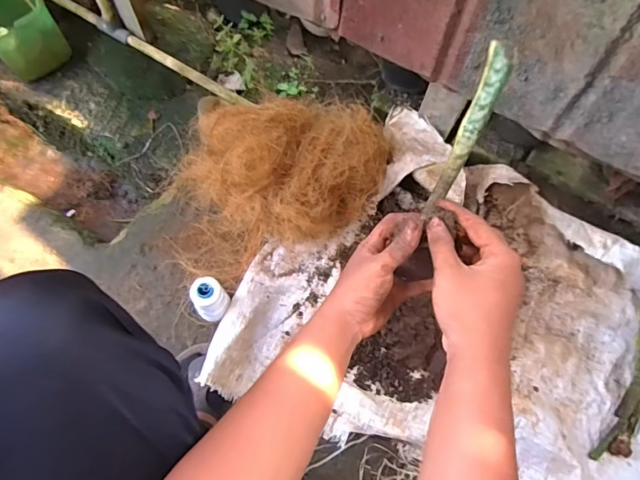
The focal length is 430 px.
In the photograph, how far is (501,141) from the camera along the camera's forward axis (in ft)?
2.88

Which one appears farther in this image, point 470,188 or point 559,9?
point 470,188

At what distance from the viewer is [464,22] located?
594 mm

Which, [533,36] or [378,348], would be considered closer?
[533,36]

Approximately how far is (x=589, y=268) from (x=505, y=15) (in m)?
0.51

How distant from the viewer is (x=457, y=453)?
1.110ft

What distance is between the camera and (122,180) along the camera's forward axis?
100.9 cm

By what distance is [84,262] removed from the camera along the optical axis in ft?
2.58

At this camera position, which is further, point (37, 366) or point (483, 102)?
point (483, 102)

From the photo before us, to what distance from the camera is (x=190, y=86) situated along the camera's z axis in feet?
3.09

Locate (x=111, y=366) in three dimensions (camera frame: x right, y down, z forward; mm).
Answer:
(-156, 94, 319)

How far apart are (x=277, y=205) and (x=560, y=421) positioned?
0.58 meters

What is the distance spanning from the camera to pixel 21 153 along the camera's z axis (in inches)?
40.63

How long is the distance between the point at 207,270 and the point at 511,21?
0.60 metres

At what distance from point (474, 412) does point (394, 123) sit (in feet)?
2.16

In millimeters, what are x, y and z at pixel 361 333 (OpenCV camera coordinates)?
(42, 96, 441)

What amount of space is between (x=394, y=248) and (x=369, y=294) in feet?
0.17

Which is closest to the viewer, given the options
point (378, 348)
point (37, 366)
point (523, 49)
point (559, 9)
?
point (37, 366)

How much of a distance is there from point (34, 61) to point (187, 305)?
638 millimetres

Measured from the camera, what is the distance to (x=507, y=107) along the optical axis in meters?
0.66

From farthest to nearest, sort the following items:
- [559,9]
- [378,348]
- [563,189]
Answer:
[563,189]
[378,348]
[559,9]

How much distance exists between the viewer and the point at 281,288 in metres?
0.79

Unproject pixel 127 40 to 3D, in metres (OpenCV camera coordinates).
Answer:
(-0.408, -0.422, 0.901)
